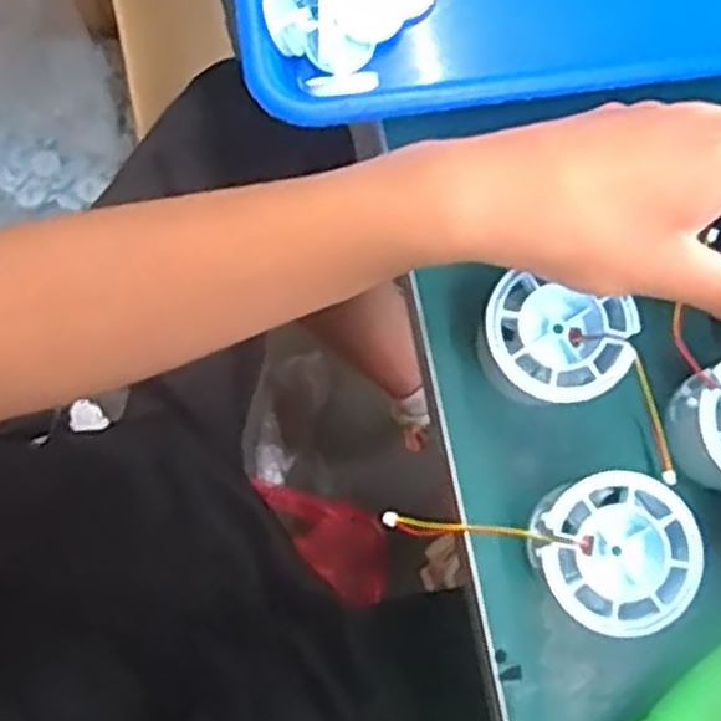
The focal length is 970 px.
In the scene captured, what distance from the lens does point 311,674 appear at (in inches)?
21.86

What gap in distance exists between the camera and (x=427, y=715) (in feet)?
1.826

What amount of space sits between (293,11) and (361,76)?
0.039m

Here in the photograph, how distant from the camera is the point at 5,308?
351 mm

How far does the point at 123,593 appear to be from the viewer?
1.735ft

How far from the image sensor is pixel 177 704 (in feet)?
1.691

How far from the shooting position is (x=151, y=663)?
520 millimetres

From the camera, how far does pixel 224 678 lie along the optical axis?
0.534 m

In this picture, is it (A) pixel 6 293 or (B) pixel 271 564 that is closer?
(A) pixel 6 293

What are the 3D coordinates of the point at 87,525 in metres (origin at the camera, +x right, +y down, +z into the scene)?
(-0.146, 0.087, 0.529)

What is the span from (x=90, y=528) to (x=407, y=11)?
1.032ft

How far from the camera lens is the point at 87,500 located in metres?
0.535

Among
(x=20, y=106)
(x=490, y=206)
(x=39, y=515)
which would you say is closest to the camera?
(x=490, y=206)

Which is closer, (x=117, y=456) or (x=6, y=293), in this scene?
(x=6, y=293)

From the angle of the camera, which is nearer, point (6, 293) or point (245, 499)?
point (6, 293)

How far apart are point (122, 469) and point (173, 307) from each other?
8.82 inches

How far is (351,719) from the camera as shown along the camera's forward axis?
54.7cm

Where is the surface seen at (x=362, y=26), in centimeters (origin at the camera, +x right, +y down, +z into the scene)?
(0.1, -14.7, 41.7)

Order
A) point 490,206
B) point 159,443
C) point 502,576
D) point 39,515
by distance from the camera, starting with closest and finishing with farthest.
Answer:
1. point 490,206
2. point 502,576
3. point 39,515
4. point 159,443

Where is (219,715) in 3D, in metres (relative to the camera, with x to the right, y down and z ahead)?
(-0.073, 0.183, 0.522)

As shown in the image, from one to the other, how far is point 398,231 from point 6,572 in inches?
11.54

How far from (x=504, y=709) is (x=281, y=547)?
0.228m

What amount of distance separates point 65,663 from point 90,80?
67.9cm
